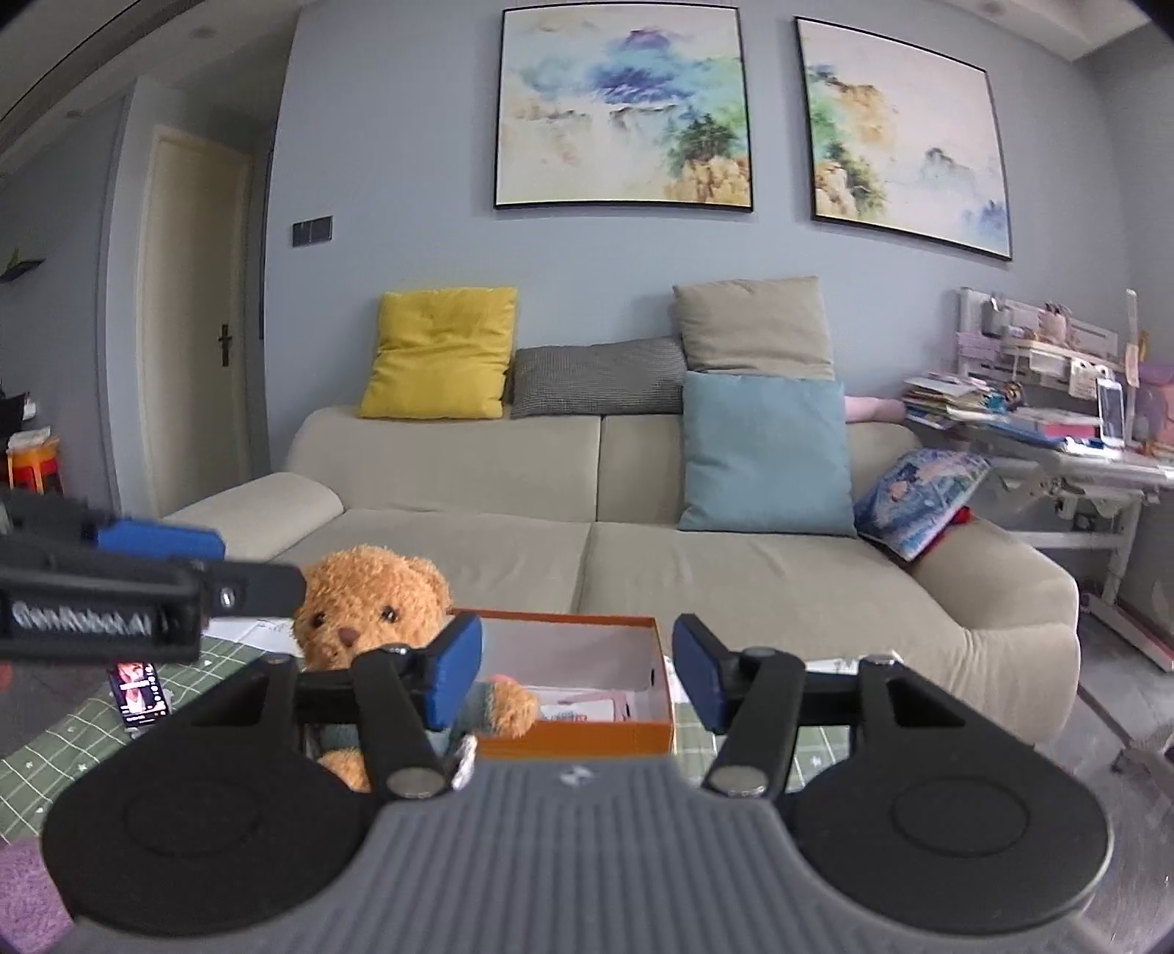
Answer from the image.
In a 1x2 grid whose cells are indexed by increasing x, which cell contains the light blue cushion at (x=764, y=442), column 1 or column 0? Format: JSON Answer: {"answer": "column 1"}
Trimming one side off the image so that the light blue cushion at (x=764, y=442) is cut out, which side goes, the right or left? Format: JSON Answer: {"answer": "right"}
